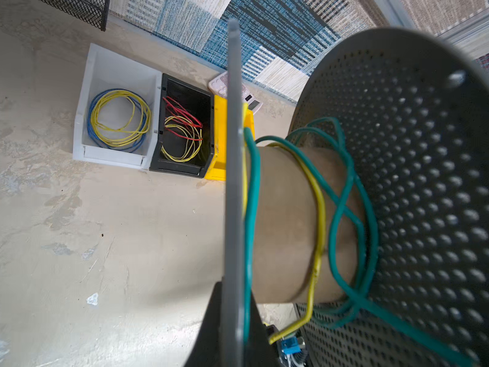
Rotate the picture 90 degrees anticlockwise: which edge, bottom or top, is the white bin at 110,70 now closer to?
bottom
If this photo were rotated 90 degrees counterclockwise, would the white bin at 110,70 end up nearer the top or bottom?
bottom
